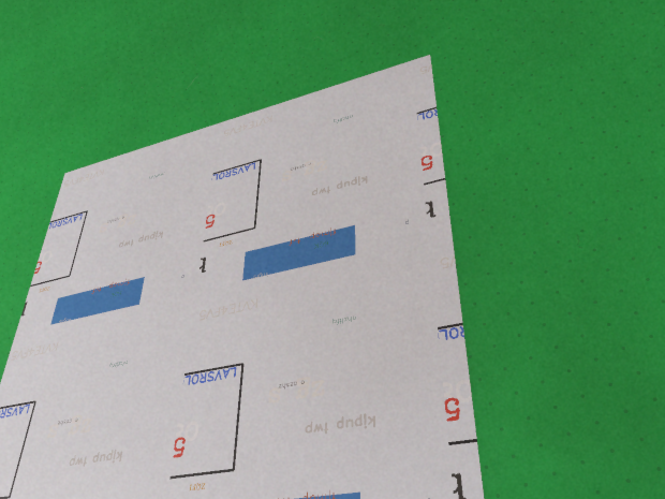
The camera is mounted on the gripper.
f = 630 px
In the depth comparison of the surface at (10, 311) and the surface at (162, 369), the closer one is the surface at (162, 369).
Looking at the surface at (77, 301) and the surface at (207, 4), the one further back is the surface at (207, 4).
The z-distance from the camera to the surface at (346, 84) is 295mm.
The image puts the surface at (244, 16) at a depth of 363mm.
From the lens, the surface at (361, 484) is about 194mm away.
